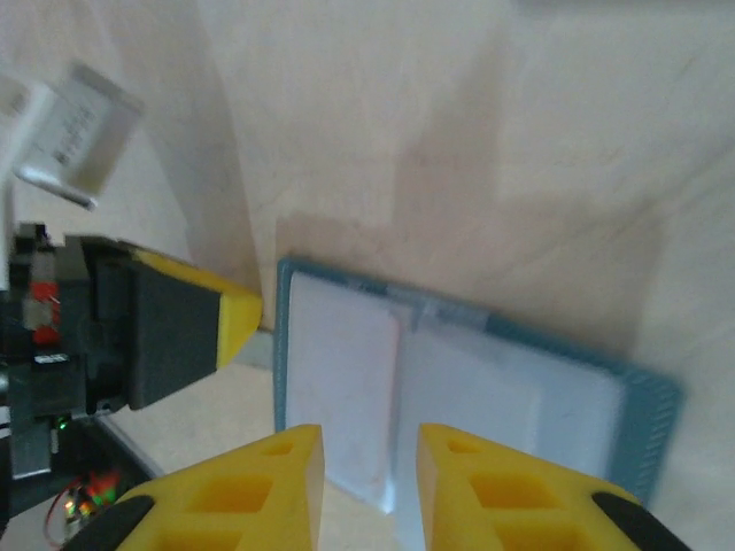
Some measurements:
Relative to the camera, the point at (648, 218) sits at a depth of 0.125 metres.
For the point at (76, 96) versus the point at (414, 495), the deeper object is the point at (414, 495).
Relative to the camera, the point at (78, 108) sits at a depth of 0.144 metres.
The real-world distance between the point at (648, 218) and the point at (78, 108) is approximately 0.176 metres.
Seen from the camera, the point at (156, 139) lies at a depth of 0.255 metres.
The camera's distance to the point at (453, 140) comes out to 0.154 metres.
